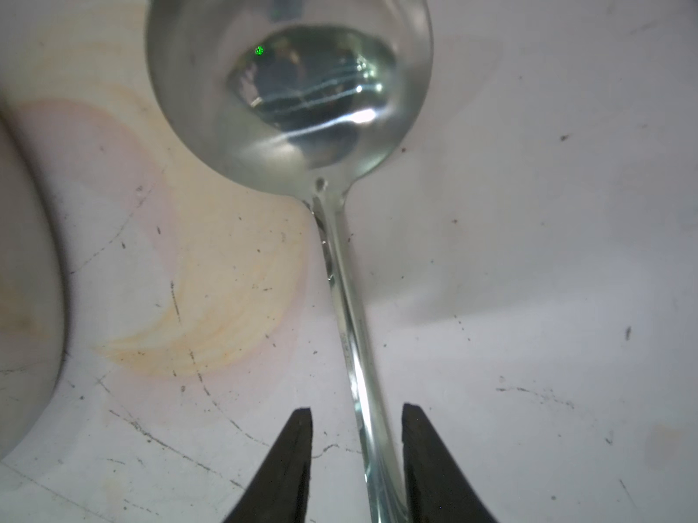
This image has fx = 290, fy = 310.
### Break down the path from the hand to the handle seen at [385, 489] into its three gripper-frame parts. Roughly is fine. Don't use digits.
right one centimetre, down seven centimetres and forward two centimetres

